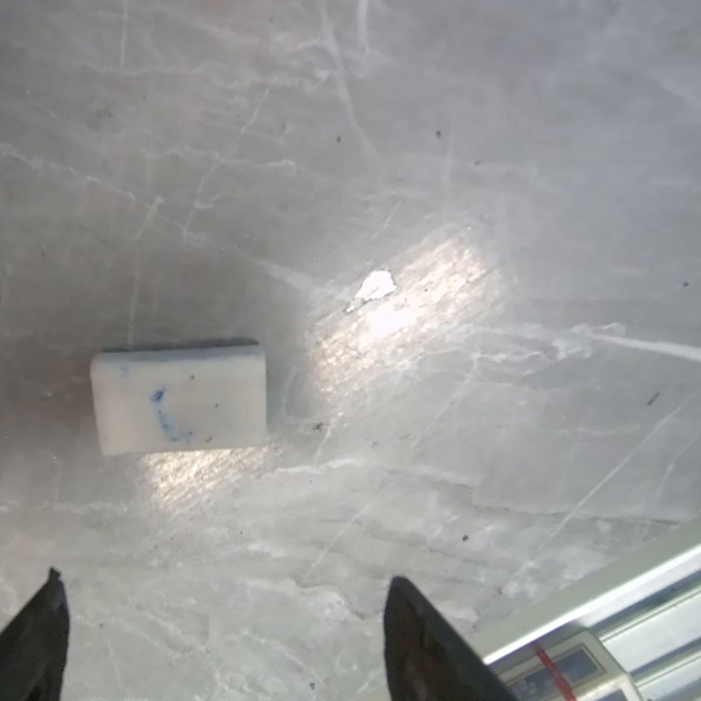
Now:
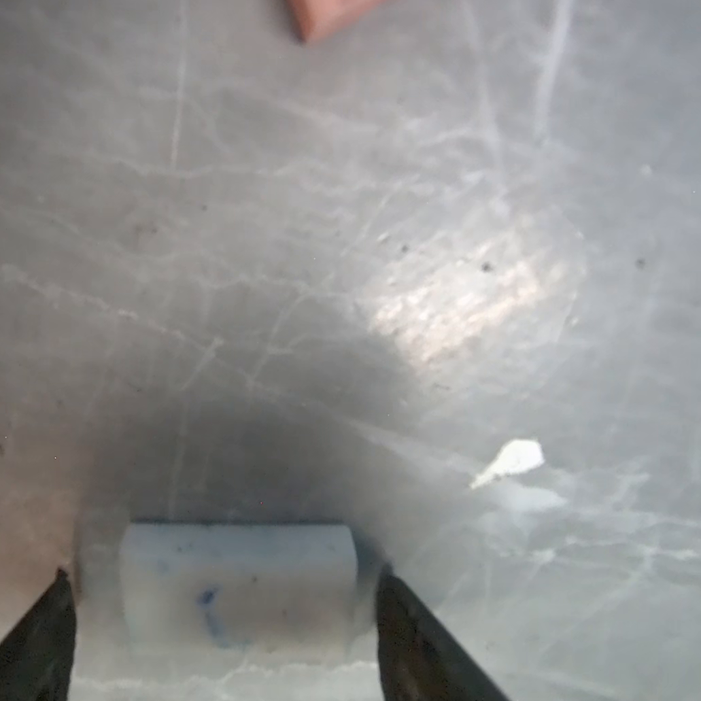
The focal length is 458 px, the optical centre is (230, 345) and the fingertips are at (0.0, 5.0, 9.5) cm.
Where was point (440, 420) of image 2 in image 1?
[320, 258]
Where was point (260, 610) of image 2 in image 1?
[198, 404]
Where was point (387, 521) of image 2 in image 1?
[291, 342]
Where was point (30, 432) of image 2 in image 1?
[20, 280]
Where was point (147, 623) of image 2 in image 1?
[114, 424]
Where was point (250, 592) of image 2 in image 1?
[190, 389]
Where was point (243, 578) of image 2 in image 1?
[184, 377]
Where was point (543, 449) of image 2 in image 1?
[393, 278]
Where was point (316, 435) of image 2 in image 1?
[234, 273]
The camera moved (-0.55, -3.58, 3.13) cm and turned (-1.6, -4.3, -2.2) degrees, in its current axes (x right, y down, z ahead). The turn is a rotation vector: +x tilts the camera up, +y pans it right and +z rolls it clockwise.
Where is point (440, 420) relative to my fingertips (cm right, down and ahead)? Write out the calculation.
Match in image 1: (320, 258)
Lens distortion: small
Without the rotation = (320, 258) rotated by (1.6, 4.3, 2.2) degrees = (361, 247)
Shift in y = 247 - 420 = -173 px
Pixels from centre = 247 - 345 = -98 px
Depth = (focal length * move down - pixels from centre * move ahead) / shift = (458 * (-3.58) - (-98) * 3.13) / (-173) = (-1639.64 - (-306.74)) / (-173) = -1332.9 / (-173) = 7.7 cm
Right of the camera = (x - centre x) * depth / focal length = (440 - 230) * 7.7 / 458 = 3.5 cm
Down from the camera = (y - centre y) * depth / focal length = (420 - 345) * 7.7 / 458 = 1.3 cm
From the fingertips = (right, down, depth) - fingertips = (3.5, 1.3, 7.7) - (0.0, 5.0, 9.5) = (3.5, -3.7, -1.8) cm
Would the fingertips close on that exact spot? no
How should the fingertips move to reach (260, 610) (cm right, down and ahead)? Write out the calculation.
Match in image 1: (198, 404)
Lens distortion: small
Without the rotation = (198, 404) rotated by (1.6, 4.3, 2.2) degrees = (230, 390)
Shift in y = 390 - 610 = -220 px
Pixels from centre = 390 - 345 = 45 px
Depth = (focal length * move down - pixels from centre * move ahead) / shift = (458 * (-3.58) - 45 * 3.13) / (-220) = (-1639.64 - 140.85) / (-220) = -1780.49 / (-220) = 8.1 cm
Right of the camera ≈ 0.5 cm
Down from the camera ≈ 4.4 cm
From the fingertips = (right, down, depth) - fingertips = (0.5, 4.4, 8.1) - (0.0, 5.0, 9.5) = (0.5, -0.6, -1.4) cm
Would the fingertips close on that exact spot? maybe
